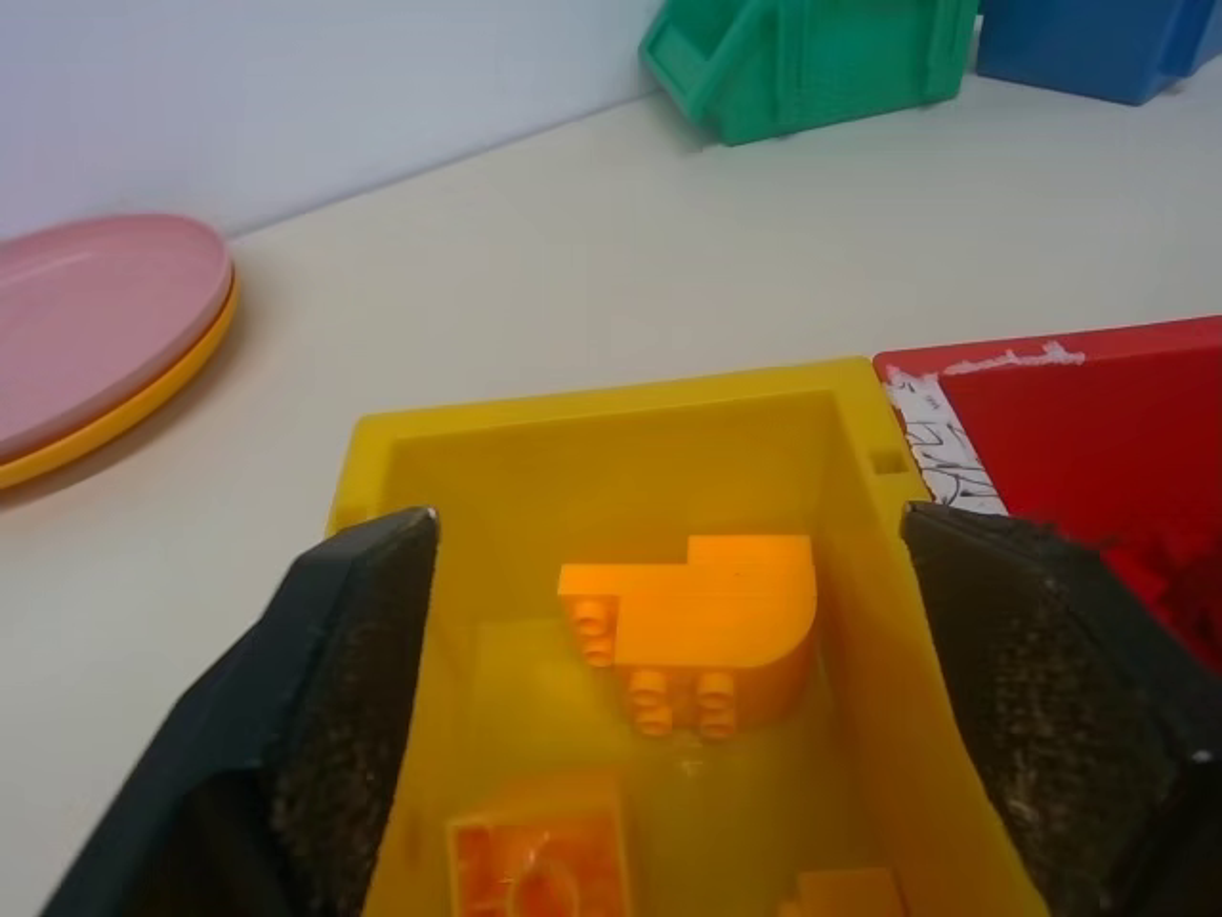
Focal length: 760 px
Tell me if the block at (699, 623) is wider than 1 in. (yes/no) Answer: Yes.
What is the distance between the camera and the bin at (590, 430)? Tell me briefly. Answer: The camera sees the bin at (590, 430) at a depth of 19.0 cm.
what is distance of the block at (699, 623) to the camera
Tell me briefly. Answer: Seen from the camera, the block at (699, 623) lies at a depth of 18.8 cm.
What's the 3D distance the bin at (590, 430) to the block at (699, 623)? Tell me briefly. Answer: The estimated distance from the block at (699, 623) to the bin at (590, 430) is 5.5 cm.
